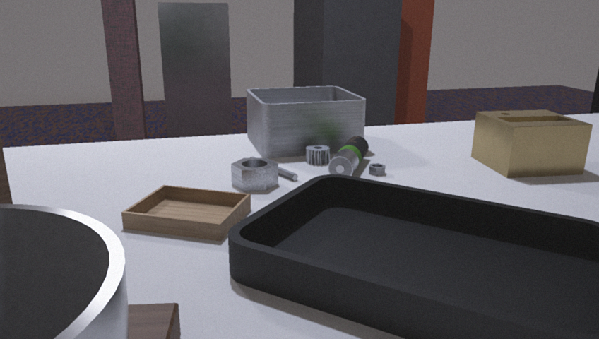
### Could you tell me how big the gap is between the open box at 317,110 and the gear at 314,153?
0.9 cm

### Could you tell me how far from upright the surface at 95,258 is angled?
2 deg

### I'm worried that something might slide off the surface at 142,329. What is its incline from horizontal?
0 deg

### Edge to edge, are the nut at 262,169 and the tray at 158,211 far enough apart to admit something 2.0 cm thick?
yes

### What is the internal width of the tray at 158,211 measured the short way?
4.9 cm

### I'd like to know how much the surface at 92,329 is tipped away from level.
88 deg

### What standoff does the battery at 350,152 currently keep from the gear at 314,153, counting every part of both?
1.0 cm

